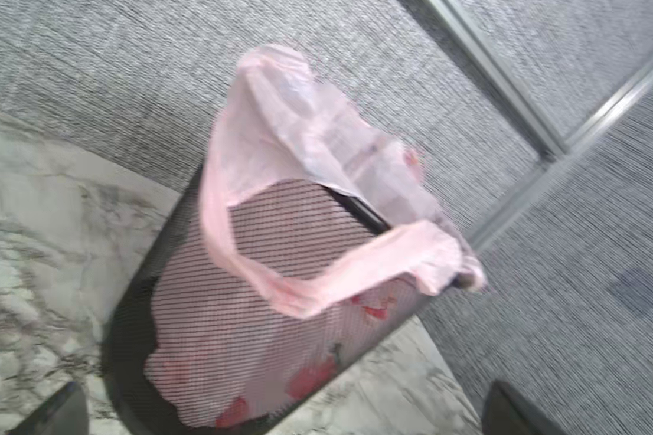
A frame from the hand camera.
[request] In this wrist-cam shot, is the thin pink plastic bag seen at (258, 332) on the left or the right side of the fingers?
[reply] left
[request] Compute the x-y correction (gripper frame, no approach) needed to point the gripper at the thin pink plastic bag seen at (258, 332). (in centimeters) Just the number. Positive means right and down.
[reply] [-1.2, 11.8]
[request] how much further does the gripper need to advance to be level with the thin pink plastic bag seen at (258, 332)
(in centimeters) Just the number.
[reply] 12.9
